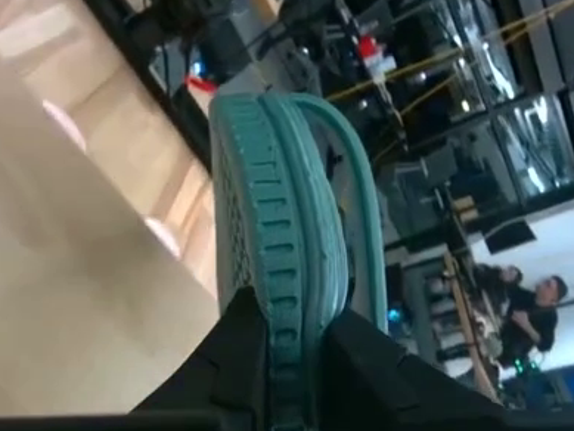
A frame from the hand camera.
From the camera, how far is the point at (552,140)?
approximately 190.0 inches
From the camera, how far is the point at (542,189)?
approximately 194.6 inches
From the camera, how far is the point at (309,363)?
approximately 3.7 inches
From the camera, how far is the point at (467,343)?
approximately 130.0 inches
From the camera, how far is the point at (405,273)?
approximately 148.5 inches
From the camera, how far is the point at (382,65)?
approximately 165.5 inches
